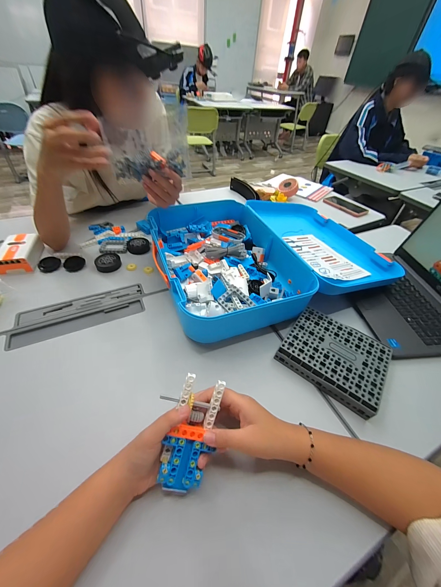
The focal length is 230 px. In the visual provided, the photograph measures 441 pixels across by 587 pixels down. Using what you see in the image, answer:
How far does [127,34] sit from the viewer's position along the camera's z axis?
16.03 inches

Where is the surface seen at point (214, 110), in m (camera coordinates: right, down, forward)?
(-0.054, -1.671, 2.079)

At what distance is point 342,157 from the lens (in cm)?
142.7

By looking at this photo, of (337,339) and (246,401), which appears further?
(337,339)

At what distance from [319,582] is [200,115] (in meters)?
2.675

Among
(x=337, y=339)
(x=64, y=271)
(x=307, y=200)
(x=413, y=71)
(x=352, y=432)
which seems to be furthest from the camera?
(x=413, y=71)

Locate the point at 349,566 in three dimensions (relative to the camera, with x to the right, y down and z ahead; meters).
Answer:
(0.147, 0.311, 0.259)

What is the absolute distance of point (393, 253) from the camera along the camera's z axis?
0.663 m

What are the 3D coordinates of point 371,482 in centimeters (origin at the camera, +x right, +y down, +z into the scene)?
(17.7, 22.2, 26.8)

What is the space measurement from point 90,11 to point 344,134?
152.6cm

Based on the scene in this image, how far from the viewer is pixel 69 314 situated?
1.509ft

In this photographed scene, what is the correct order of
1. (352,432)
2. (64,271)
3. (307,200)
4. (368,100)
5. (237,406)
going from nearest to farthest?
(237,406) → (352,432) → (64,271) → (307,200) → (368,100)

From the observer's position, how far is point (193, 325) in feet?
1.412

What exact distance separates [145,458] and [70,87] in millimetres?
679

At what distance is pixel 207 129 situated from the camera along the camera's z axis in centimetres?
218.8

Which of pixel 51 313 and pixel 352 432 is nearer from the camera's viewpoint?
pixel 352 432

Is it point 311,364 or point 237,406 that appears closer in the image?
point 237,406

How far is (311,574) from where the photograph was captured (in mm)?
262

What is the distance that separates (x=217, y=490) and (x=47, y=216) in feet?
1.987

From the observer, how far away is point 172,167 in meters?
0.479

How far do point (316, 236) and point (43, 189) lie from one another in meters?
0.683

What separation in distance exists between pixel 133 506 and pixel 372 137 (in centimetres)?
190.1

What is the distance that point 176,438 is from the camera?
0.271 m
